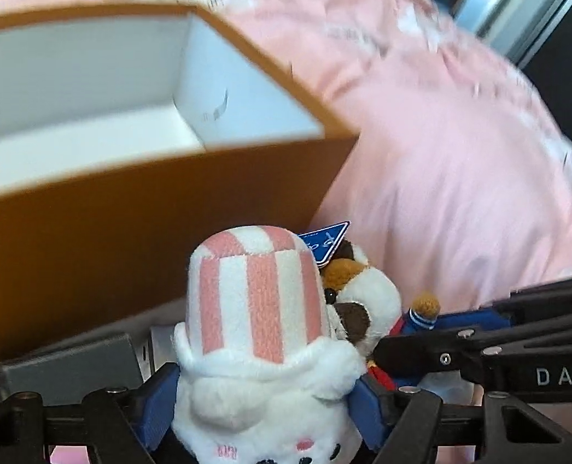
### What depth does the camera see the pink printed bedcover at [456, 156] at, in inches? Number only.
10.6

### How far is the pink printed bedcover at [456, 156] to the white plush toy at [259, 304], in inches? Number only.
7.9

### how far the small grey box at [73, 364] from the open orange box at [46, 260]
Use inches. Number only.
2.2

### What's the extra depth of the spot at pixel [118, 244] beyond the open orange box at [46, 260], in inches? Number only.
1.0

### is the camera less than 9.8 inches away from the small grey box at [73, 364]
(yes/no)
Yes

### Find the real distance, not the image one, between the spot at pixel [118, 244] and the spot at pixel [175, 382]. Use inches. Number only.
3.3

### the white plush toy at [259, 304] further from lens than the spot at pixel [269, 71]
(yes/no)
No

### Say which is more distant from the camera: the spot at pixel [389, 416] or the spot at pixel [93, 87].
spot at pixel [93, 87]

